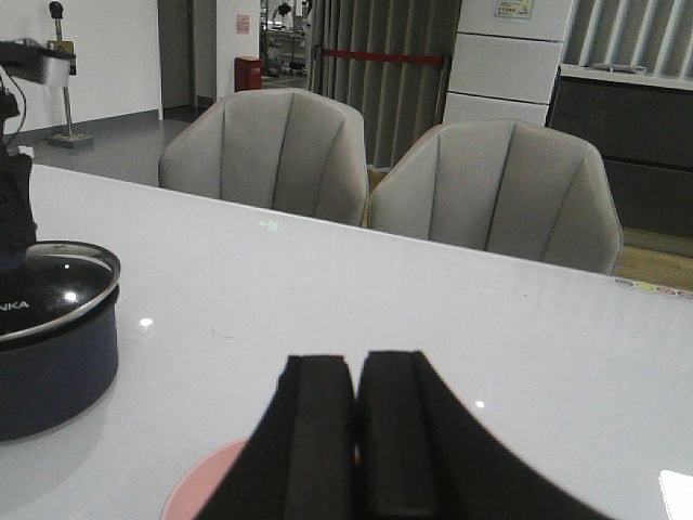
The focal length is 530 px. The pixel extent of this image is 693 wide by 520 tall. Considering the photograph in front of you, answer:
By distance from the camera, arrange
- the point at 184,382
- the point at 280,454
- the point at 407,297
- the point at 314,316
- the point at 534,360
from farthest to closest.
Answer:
1. the point at 407,297
2. the point at 314,316
3. the point at 534,360
4. the point at 184,382
5. the point at 280,454

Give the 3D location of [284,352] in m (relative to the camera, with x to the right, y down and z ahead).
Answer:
(-0.069, 0.108, 0.550)

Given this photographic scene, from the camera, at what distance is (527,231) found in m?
1.043

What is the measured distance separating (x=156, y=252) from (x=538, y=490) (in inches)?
29.07

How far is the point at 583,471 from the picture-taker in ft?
1.429

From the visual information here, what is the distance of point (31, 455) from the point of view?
0.401 m

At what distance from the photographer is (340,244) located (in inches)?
32.41

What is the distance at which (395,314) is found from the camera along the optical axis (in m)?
0.639

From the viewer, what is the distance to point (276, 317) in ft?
2.006

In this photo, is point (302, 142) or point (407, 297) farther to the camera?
point (302, 142)

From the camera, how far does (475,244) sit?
109.8cm

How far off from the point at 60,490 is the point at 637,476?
0.443m

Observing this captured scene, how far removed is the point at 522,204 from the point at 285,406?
102.8 centimetres

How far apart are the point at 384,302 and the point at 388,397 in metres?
0.574

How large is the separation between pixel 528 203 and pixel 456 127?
0.216m

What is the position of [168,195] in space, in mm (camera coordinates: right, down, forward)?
(-330, -96, 963)

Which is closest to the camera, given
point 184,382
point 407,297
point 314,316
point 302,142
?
point 184,382

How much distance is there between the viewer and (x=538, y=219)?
103.0cm

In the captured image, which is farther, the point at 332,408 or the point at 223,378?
the point at 223,378

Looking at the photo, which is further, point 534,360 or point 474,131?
point 474,131

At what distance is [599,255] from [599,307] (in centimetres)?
25.2

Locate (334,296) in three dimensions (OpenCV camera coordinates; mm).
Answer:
(-21, 60, 669)

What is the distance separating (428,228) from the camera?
1.101 meters
